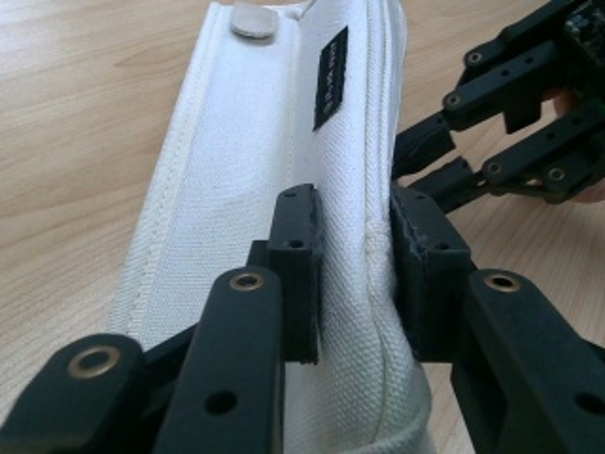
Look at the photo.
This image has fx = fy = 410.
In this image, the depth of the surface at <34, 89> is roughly 195 mm.
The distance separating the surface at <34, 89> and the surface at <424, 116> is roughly 216 mm.
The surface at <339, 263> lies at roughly 96 mm from the camera.
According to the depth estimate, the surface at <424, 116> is 267 mm from the camera.
